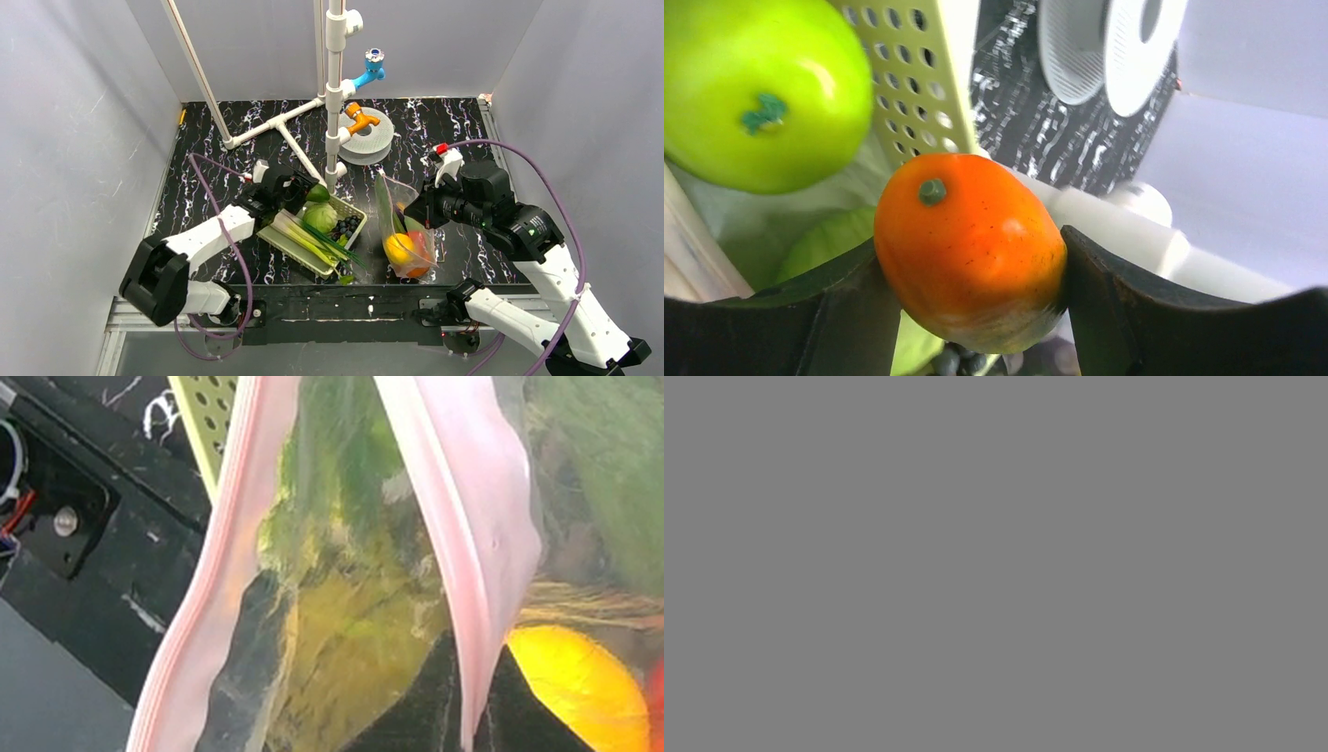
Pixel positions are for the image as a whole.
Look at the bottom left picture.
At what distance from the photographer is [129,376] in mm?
565

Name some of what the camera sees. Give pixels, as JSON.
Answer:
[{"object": "clear zip-top bag", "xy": [620, 456]}, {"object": "yellow fruit", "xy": [583, 689]}]

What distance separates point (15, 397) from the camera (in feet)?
2.034

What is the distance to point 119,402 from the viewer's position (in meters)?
0.568

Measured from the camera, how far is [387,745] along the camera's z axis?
0.299 ft

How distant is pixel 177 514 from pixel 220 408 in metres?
0.116

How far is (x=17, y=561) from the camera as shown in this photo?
0.608 meters

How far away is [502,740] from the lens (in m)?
0.091

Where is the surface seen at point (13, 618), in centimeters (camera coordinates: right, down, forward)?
(-21.6, 3.8, 60.9)

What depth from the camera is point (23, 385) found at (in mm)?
617

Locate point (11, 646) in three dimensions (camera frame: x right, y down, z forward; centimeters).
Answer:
(-21.7, 5.7, 60.9)

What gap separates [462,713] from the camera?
10.0 centimetres
